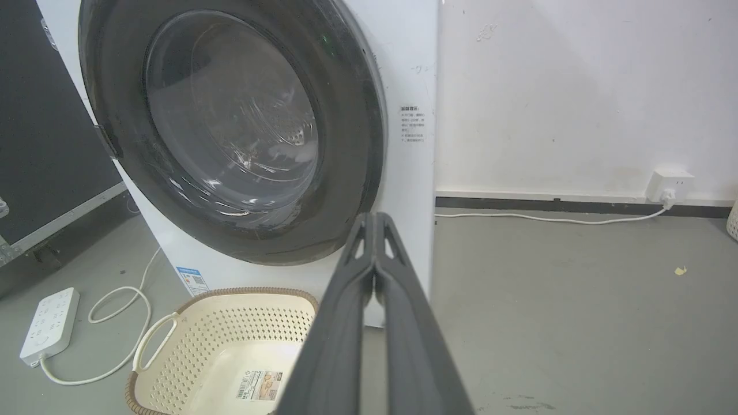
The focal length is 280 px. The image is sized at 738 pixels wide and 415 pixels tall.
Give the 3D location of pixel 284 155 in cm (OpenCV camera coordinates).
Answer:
(-13.3, -8.1, 46.3)

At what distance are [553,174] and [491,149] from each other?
0.692ft

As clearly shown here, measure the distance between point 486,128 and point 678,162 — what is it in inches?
22.09

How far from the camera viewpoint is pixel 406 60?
322 millimetres

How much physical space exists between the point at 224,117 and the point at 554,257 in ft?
2.824

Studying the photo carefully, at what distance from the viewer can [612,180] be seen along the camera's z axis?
831 millimetres

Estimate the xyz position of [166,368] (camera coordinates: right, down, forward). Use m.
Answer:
(-0.361, 0.297, 0.496)

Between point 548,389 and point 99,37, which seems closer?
point 99,37

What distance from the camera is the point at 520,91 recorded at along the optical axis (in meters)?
0.772

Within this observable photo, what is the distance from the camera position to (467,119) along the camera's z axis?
0.843 metres

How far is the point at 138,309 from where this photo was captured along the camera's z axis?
75.2cm

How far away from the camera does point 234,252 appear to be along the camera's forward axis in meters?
0.519

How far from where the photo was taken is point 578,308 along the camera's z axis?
626 millimetres

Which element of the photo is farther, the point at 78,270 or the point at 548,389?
the point at 78,270

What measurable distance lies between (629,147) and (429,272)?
76.7cm

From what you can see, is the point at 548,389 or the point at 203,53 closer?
the point at 203,53

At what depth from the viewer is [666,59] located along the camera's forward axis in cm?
65.6
